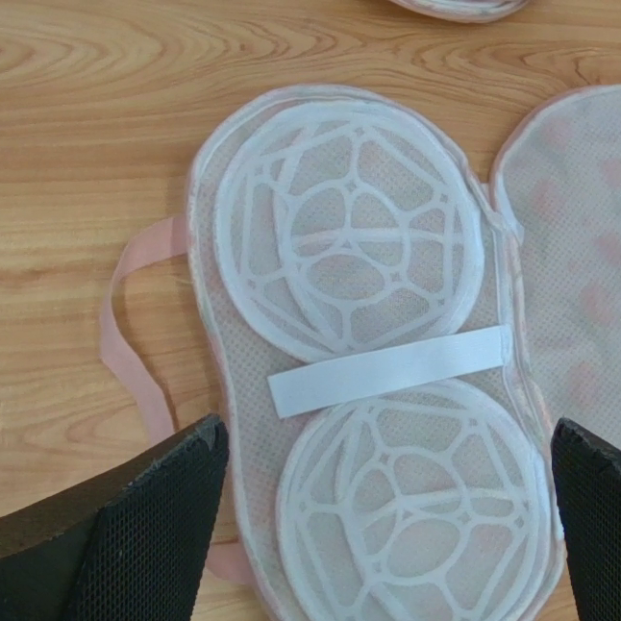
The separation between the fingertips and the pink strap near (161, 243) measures 0.237 metres.
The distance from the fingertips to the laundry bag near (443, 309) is 0.212 metres.
